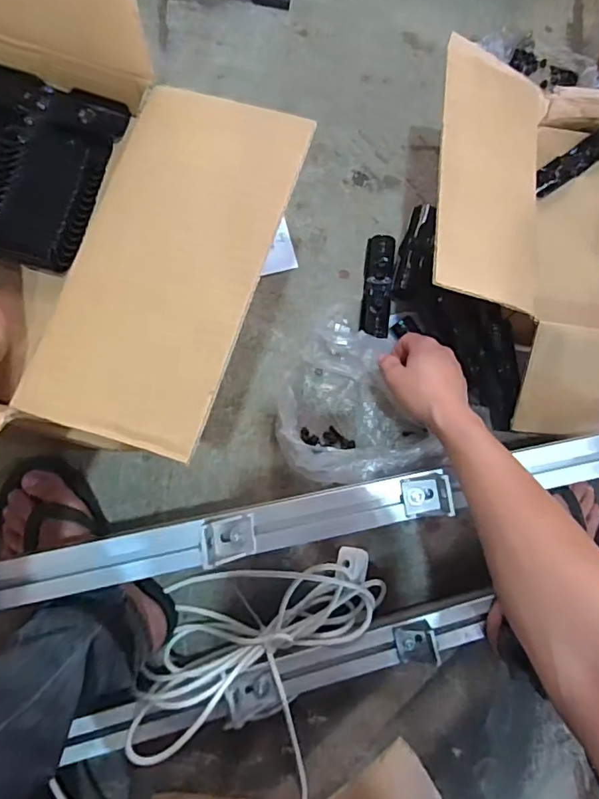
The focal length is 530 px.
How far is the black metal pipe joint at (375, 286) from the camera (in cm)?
66.6
